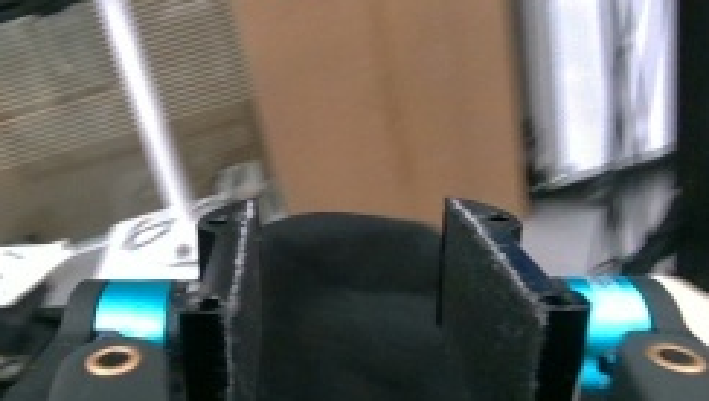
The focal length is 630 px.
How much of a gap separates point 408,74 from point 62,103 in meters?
1.513

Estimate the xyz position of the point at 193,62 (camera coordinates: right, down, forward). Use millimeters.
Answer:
(-650, -553, 2494)

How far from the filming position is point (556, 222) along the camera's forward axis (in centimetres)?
201.0

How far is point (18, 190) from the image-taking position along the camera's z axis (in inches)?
101.12

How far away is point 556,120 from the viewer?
6.375 ft

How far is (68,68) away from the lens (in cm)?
245.8

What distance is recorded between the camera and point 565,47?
73.38 inches

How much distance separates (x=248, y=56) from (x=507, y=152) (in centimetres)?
83.6

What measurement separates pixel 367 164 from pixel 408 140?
137mm

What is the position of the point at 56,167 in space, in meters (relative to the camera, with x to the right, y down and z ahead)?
(-1.272, -0.144, 2.575)

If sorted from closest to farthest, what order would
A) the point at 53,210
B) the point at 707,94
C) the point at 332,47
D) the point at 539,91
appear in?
1. the point at 707,94
2. the point at 332,47
3. the point at 539,91
4. the point at 53,210

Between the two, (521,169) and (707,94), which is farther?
(521,169)

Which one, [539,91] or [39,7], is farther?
[539,91]

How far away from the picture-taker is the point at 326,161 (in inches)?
72.35

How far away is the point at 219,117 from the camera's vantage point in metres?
2.588

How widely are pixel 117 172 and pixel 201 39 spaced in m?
0.688

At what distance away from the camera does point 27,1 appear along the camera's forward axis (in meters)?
0.923

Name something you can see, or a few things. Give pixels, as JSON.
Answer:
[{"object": "dark cloth", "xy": [341, 364]}]
